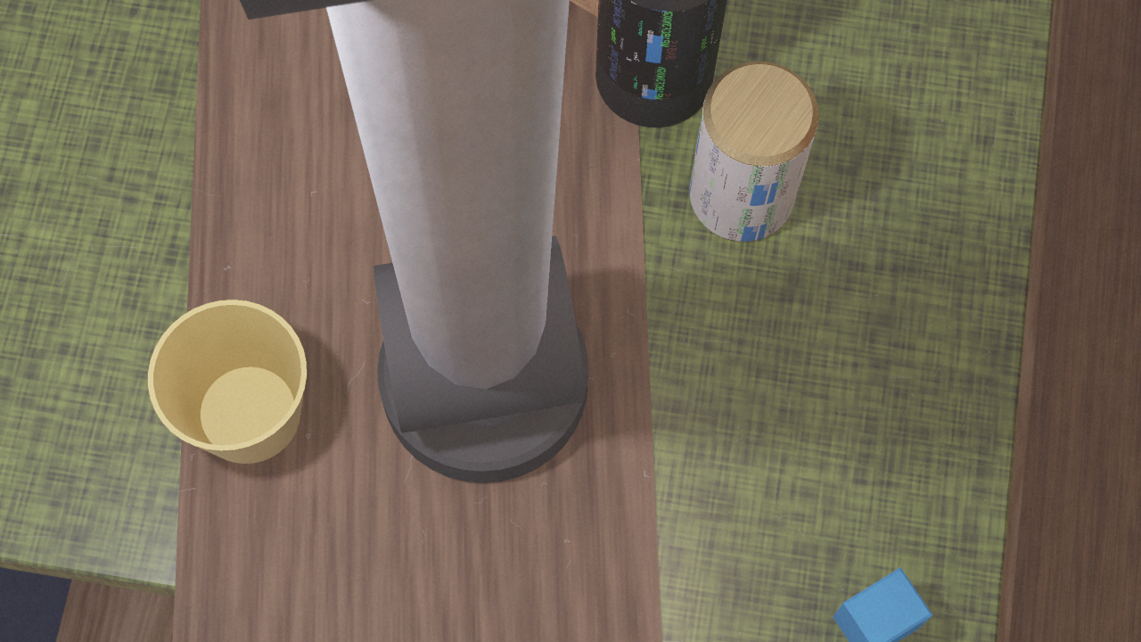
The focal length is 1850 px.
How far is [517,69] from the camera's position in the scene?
0.538 metres

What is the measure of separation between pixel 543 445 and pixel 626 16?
25.1cm

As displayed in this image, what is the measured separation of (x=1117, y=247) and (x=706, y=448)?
842 mm

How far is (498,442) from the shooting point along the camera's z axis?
42.18 inches

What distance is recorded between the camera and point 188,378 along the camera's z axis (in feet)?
3.565

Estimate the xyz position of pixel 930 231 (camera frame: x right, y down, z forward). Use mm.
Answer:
(225, -56, 1158)

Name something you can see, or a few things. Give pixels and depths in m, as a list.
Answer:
- block (883, 611): 1.032 m

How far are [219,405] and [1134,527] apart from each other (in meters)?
0.851

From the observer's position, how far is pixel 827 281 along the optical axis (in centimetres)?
114.6

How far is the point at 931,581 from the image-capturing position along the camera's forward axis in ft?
3.554

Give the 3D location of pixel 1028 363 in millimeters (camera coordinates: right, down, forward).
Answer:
(524, 48, 2117)

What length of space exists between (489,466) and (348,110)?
264mm

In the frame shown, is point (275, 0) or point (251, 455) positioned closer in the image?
point (275, 0)

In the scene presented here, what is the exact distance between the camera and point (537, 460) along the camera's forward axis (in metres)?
1.083

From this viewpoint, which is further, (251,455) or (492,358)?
(251,455)

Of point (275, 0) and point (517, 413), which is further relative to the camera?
point (517, 413)

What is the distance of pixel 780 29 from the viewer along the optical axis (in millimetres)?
1205

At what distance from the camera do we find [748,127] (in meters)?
1.047
